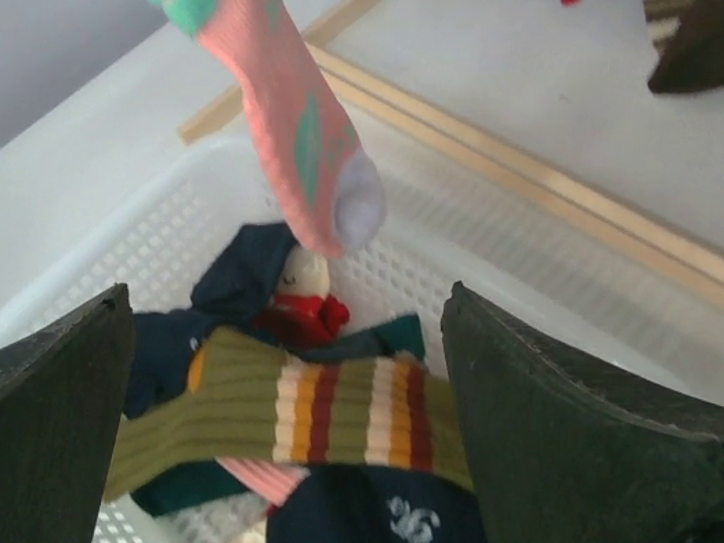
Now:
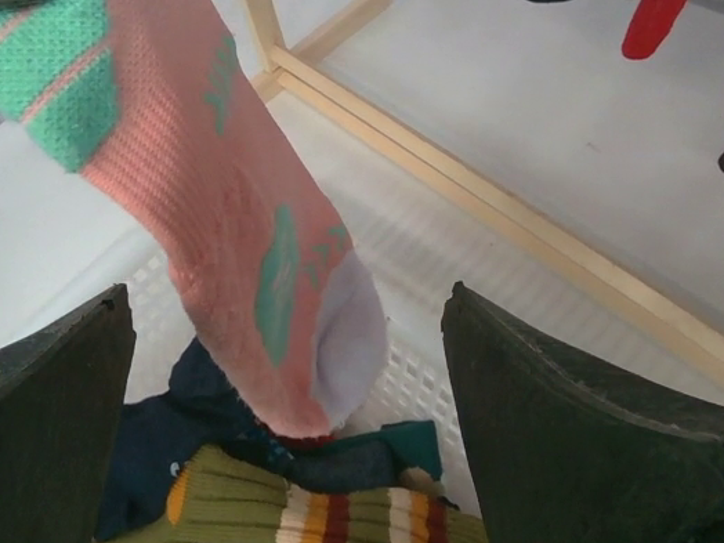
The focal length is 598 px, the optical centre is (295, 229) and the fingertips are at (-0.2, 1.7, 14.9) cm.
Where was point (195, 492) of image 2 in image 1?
[211, 361]
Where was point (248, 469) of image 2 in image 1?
[255, 343]
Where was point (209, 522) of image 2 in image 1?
[222, 383]
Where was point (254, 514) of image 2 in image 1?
[260, 375]
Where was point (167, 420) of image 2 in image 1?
[188, 316]
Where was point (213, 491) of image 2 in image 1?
[226, 358]
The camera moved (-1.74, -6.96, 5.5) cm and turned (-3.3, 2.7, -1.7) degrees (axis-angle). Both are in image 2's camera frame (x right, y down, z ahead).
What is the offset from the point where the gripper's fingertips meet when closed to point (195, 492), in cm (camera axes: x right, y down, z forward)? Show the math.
In image 1: (211, 361)
Lens distortion: small
With the camera's turn undone = (211, 361) rotated by (3.3, -2.7, 1.7) degrees = (180, 323)
Parallax in y = 323 - 492 = -169 px
Pixels from centre = 323 - 229 = 94 px
Depth = (focal length × move down - pixels from centre × move ahead) / parallax = (598 × (-6.96) - 94 × 5.5) / (-169) = (-4162.08 - 517) / (-169) = -4679.08 / (-169) = 27.7 cm
Right of the camera = (x - centre x) × depth / focal length = (195 - 295) × 27.7 / 598 = -4.6 cm
Down from the camera = (y - centre y) × depth / focal length = (492 - 229) × 27.7 / 598 = 12.2 cm
From the fingertips = (right, down, depth) - fingertips = (-4.6, 12.2, 27.7) - (-0.2, 1.7, 14.9) = (-4.4, 10.5, 12.8) cm
Between the fingers? no
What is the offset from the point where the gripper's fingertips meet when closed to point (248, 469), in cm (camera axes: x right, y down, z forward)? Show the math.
In image 1: (255, 343)
Lens distortion: small
With the camera's turn undone = (255, 343) rotated by (3.3, -2.7, 1.7) degrees = (224, 306)
Parallax in y = 306 - 469 = -163 px
Pixels from centre = 306 - 229 = 77 px
Depth = (focal length × move down - pixels from centre × move ahead) / parallax = (598 × (-6.96) - 77 × 5.5) / (-163) = (-4162.08 - 423.5) / (-163) = -4585.58 / (-163) = 28.1 cm
Right of the camera = (x - centre x) × depth / focal length = (248 - 295) × 28.1 / 598 = -2.2 cm
Down from the camera = (y - centre y) × depth / focal length = (469 - 229) × 28.1 / 598 = 11.3 cm
From the fingertips = (right, down, depth) - fingertips = (-2.2, 11.3, 28.1) - (-0.2, 1.7, 14.9) = (-2.0, 9.6, 13.2) cm
Between the fingers? no
